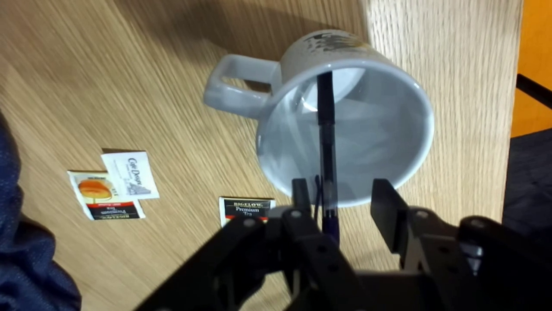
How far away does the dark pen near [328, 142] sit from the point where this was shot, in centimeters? 18.2 cm.
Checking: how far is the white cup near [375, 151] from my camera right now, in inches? 7.7 in.
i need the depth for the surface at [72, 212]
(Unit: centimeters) 32.1 cm.
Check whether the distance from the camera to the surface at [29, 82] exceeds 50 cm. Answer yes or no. No.
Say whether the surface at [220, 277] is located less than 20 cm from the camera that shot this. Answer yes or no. Yes.
